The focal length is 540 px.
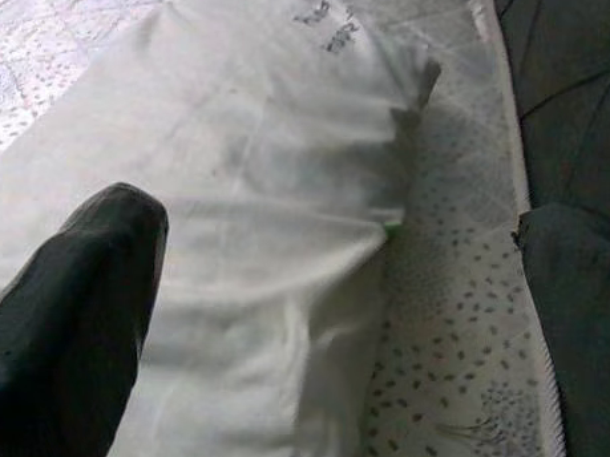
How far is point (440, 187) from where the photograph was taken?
61.1cm

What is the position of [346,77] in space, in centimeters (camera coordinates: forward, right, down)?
(47.6, 3.7, -13.3)

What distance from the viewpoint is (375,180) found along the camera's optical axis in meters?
0.422

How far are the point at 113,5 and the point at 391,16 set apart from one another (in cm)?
44.0

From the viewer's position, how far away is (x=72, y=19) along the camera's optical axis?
779 mm

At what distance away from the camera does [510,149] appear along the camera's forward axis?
66.4cm

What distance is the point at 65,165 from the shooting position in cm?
35.8

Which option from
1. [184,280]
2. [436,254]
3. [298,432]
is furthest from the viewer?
[436,254]

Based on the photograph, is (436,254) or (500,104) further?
(500,104)

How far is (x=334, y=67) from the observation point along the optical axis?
1.577ft

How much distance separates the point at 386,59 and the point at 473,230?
7.86 inches

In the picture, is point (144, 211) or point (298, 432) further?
point (298, 432)

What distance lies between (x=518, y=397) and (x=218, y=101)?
0.336m

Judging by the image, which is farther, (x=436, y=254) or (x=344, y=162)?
(x=436, y=254)

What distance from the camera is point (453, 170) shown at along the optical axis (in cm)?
63.2

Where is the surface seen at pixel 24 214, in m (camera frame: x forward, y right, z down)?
(0.329, -0.169, -0.008)

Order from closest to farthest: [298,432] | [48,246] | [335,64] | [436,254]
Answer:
1. [48,246]
2. [298,432]
3. [335,64]
4. [436,254]

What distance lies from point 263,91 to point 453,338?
267 mm

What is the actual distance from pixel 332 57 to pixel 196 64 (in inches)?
5.02

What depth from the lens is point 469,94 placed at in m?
0.739

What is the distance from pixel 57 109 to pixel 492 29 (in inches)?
27.89

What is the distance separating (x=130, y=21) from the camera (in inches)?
31.11

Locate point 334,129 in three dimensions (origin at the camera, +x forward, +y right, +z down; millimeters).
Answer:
(414, 23, -75)
